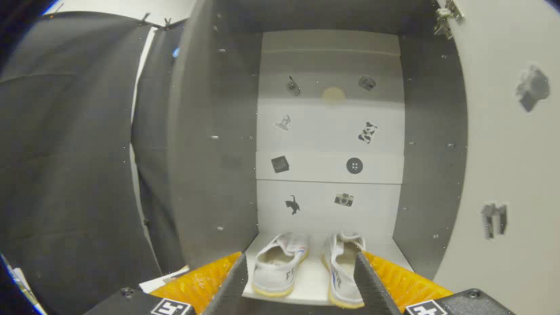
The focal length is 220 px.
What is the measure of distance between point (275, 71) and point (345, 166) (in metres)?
0.321

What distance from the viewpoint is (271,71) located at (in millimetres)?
517

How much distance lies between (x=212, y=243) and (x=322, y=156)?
31.5 centimetres

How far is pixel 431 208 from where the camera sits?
0.286 m

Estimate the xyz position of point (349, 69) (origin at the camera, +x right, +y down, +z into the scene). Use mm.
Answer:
(163, -250, 473)

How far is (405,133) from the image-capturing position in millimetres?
438

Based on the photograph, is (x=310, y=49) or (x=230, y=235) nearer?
(x=230, y=235)

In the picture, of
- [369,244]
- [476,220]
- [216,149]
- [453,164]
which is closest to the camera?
[476,220]

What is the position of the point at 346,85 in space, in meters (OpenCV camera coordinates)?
(0.154, -0.200, 0.476)

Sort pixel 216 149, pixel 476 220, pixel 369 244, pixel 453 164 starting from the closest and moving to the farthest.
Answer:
1. pixel 476 220
2. pixel 453 164
3. pixel 216 149
4. pixel 369 244

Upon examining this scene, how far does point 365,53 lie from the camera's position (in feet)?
1.518

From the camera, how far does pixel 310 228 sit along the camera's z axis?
498 millimetres

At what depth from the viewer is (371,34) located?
1.492 ft

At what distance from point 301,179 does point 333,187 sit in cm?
7.6

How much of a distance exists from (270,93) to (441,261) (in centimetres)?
53.1

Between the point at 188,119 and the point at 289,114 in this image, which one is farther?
the point at 289,114

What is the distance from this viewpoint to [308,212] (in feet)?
1.636

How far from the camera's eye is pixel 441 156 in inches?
10.67

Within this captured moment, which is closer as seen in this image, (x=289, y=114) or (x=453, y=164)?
(x=453, y=164)

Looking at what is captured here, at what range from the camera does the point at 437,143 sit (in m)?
0.284

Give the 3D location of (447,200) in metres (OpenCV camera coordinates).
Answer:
(0.240, 0.068, 0.241)

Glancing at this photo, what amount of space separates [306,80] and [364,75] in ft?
0.463

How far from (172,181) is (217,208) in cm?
12.1
